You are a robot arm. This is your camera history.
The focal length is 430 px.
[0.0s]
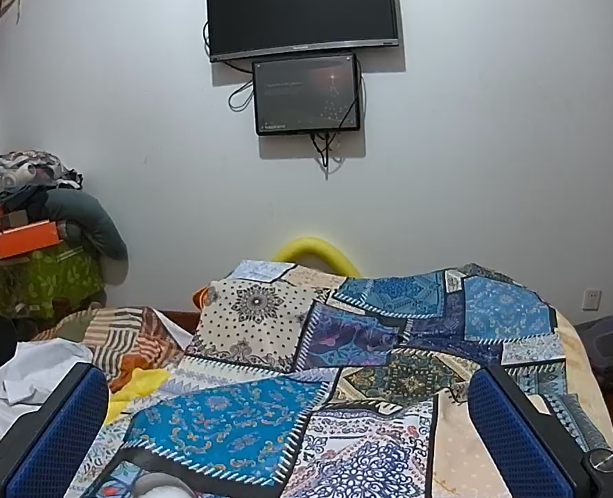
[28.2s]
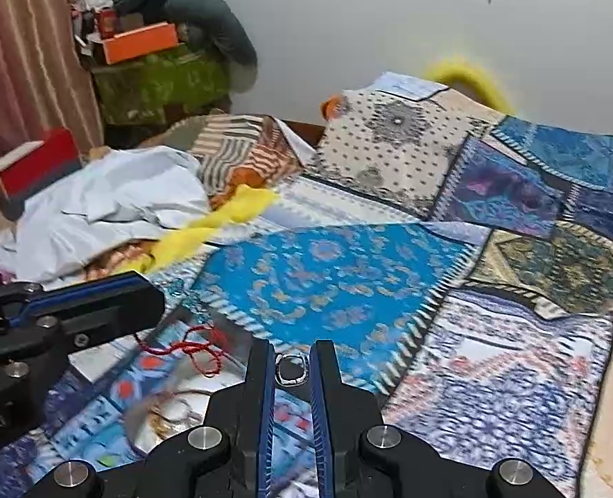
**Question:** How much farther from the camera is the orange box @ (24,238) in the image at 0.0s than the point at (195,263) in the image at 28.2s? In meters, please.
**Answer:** 1.01 meters

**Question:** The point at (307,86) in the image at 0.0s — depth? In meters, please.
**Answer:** 1.52 meters

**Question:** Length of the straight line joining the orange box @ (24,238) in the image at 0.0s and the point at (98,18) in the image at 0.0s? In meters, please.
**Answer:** 1.09 meters

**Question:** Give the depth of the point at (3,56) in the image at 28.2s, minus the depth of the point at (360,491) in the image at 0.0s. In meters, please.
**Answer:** 0.98 meters

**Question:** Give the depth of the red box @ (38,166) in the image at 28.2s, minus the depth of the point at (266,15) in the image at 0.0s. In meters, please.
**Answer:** -0.41 meters

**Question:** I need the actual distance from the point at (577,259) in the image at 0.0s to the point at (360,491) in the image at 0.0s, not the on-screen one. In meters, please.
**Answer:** 1.64 meters

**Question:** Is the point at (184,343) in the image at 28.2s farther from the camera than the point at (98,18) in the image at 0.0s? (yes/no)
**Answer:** no

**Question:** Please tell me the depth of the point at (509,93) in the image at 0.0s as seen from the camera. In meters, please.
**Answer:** 1.45 meters

